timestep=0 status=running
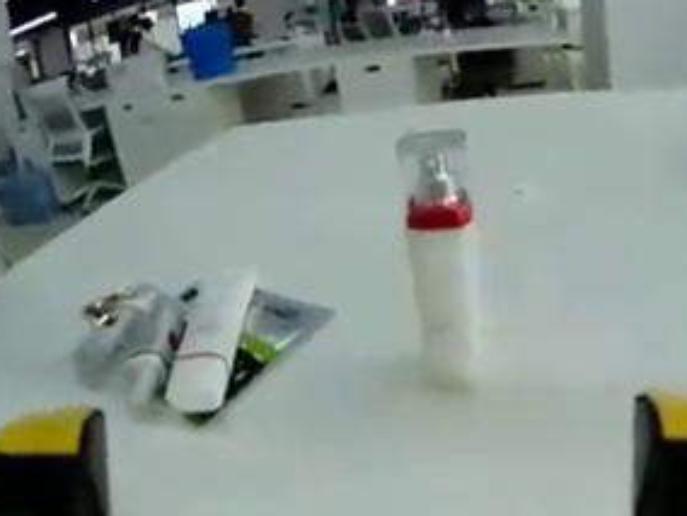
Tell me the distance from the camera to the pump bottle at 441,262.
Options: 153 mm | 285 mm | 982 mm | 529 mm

285 mm

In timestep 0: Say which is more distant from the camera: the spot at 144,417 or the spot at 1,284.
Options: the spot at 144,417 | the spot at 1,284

the spot at 1,284

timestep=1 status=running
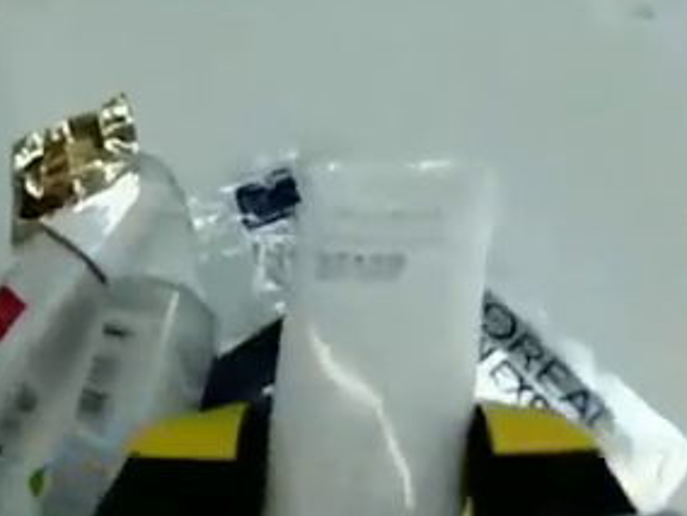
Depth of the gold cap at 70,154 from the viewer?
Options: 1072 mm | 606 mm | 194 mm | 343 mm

194 mm

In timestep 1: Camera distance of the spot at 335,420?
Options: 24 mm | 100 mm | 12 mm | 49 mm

100 mm

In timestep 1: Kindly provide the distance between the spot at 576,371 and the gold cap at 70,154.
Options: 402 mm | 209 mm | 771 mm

209 mm

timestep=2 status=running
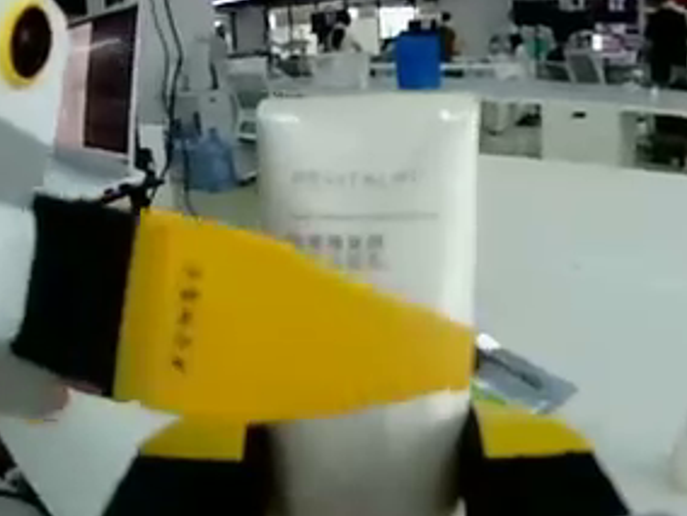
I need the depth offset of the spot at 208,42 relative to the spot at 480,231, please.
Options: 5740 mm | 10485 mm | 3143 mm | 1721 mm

3143 mm

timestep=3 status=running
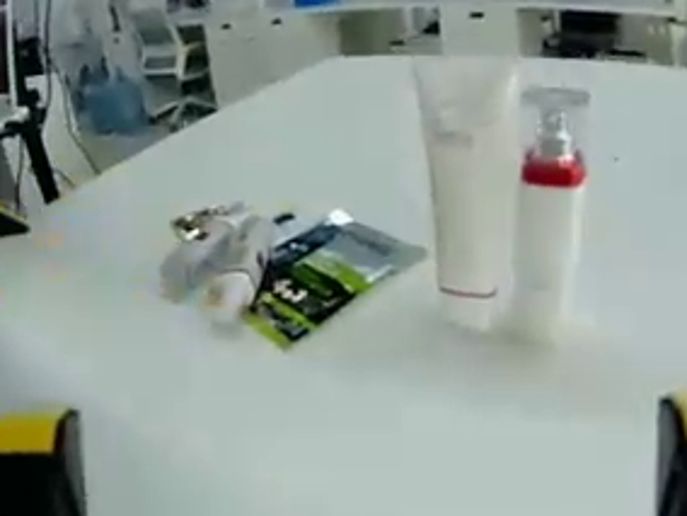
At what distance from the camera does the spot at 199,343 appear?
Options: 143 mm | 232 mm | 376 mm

376 mm

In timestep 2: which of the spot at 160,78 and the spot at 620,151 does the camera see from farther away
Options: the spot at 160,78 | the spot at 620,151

the spot at 160,78

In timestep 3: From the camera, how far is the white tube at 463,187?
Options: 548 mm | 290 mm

290 mm

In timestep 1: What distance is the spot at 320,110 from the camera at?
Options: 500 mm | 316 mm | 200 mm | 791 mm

200 mm

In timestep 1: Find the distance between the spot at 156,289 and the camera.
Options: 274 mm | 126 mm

126 mm

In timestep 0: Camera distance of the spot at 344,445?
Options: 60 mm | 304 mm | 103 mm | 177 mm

304 mm

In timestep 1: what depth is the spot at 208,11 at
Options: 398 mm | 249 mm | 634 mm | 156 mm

249 mm

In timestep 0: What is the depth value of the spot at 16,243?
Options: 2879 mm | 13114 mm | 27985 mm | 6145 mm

2879 mm

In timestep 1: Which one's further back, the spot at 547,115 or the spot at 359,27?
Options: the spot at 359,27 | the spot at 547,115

the spot at 359,27

